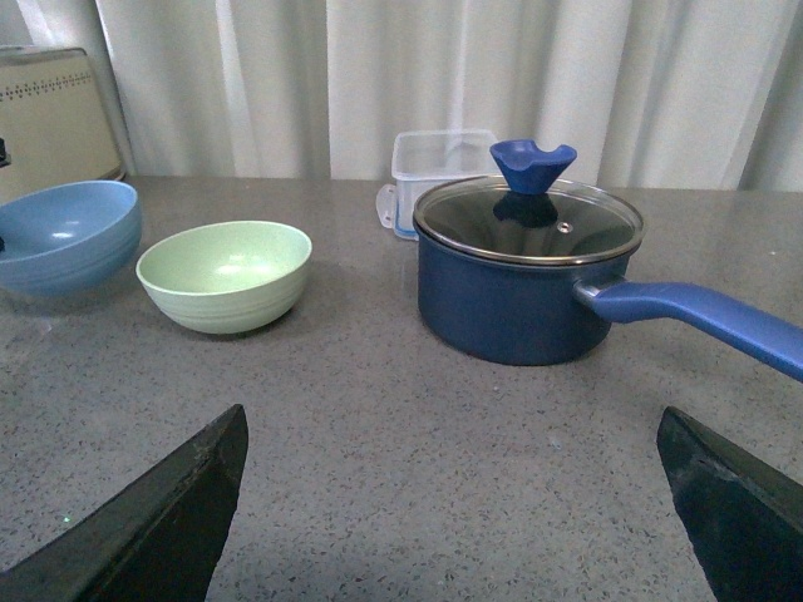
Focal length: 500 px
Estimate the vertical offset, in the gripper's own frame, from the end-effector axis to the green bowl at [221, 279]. You'd move 13.2 cm down.
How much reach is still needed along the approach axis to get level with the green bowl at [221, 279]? The green bowl at [221, 279]: 32.2 cm.
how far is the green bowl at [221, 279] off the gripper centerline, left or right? I'd say 17.1 cm left.
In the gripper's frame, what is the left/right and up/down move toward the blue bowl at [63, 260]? It's 25.6 cm left and 8.2 cm down in the gripper's frame.
